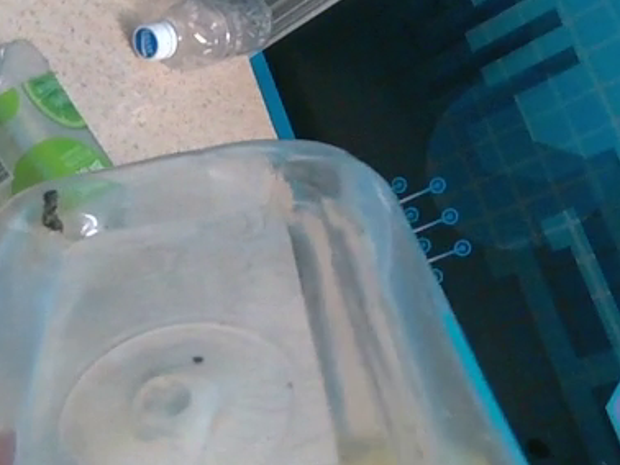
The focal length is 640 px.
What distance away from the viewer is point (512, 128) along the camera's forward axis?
684 millimetres

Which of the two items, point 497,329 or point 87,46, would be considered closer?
point 87,46

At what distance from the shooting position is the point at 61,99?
0.346 m

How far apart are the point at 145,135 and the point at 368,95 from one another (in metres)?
0.326

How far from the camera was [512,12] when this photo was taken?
27.01 inches

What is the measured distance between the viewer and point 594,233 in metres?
0.648

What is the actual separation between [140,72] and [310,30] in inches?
12.19

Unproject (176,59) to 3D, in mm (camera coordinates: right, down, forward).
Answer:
(-117, -151, 556)

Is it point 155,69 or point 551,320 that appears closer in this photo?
point 155,69

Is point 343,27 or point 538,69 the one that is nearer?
point 538,69

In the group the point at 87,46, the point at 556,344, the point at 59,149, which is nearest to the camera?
the point at 59,149

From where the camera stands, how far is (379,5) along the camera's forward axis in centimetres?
74.7

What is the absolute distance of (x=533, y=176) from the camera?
673 mm

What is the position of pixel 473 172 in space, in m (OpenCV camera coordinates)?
(0.170, -0.062, 0.700)

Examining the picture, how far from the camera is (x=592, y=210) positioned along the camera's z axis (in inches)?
25.54

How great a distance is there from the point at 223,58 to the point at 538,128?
0.322m

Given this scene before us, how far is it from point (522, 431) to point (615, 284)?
0.174 meters

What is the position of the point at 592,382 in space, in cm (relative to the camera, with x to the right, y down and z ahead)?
(27.4, 14.7, 64.3)

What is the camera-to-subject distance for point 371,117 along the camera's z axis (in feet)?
2.465

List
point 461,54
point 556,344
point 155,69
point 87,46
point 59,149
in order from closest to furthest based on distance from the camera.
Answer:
point 59,149 < point 87,46 < point 155,69 < point 556,344 < point 461,54

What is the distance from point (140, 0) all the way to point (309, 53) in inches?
10.08

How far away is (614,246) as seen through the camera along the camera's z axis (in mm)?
640

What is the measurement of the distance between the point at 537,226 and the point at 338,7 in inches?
13.31
